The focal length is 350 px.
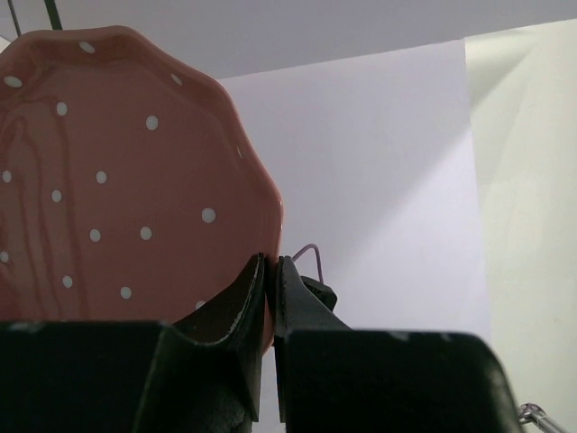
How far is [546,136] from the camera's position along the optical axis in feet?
3.530

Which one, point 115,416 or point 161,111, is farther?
point 161,111

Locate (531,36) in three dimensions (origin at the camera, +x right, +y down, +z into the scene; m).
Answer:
(0.718, -0.536, 1.026)

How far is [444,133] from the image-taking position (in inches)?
36.11

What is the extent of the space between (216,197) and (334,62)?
31.62 inches

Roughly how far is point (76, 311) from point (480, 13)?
0.874 m

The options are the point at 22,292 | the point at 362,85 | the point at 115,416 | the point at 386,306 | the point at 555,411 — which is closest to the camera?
the point at 115,416

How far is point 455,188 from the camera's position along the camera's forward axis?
93.9cm

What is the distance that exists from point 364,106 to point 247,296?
85.9 cm

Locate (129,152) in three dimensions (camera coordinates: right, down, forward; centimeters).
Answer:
(-7.3, -3.1, 16.1)

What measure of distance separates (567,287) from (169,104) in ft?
4.666

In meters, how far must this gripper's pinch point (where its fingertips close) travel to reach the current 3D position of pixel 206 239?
0.035

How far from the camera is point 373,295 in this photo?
3.066 ft

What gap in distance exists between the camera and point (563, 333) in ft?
3.828

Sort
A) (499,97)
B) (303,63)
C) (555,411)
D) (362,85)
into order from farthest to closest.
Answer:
(555,411)
(499,97)
(362,85)
(303,63)

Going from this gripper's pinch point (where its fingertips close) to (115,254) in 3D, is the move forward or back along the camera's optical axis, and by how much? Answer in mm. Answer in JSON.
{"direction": "forward", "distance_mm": 26}

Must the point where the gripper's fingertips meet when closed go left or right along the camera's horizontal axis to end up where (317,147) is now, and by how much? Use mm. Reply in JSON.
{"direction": "right", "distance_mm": 81}

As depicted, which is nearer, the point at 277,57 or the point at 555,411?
the point at 277,57

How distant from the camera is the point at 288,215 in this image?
0.875m

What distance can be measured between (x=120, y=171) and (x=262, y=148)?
698mm

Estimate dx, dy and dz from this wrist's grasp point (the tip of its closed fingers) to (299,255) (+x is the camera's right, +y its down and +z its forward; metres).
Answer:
(0.037, 0.074, 0.733)

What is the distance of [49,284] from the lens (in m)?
0.184

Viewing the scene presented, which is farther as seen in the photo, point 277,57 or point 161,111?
point 277,57

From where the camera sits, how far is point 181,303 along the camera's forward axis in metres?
0.174

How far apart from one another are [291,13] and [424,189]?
569mm

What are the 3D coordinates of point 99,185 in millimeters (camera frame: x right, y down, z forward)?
(-90, -16, 168)

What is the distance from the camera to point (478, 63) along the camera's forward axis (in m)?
1.000
